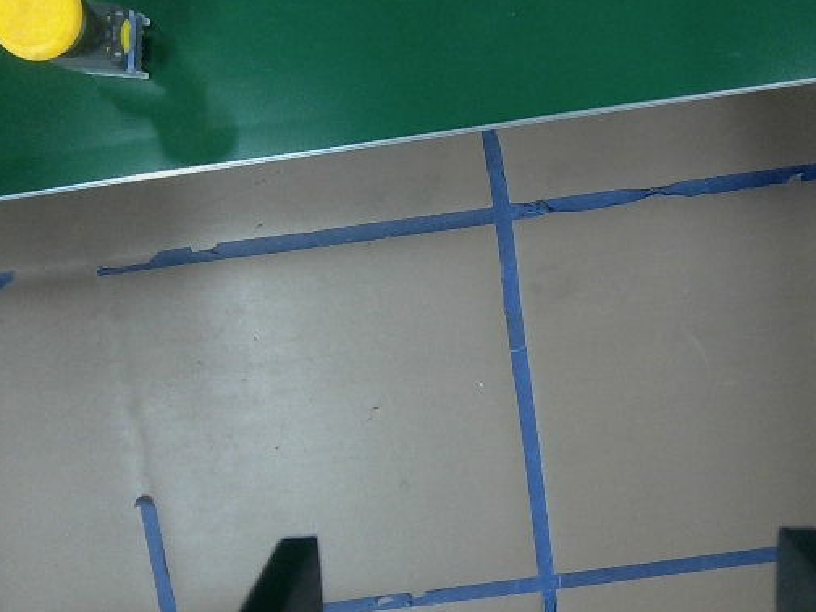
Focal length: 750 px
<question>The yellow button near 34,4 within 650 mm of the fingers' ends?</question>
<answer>yes</answer>
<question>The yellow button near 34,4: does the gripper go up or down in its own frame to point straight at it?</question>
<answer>up</answer>
